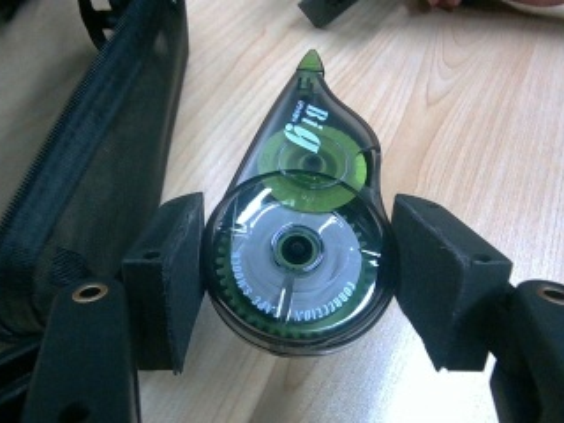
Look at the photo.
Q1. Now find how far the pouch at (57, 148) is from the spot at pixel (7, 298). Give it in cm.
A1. 4.4 centimeters

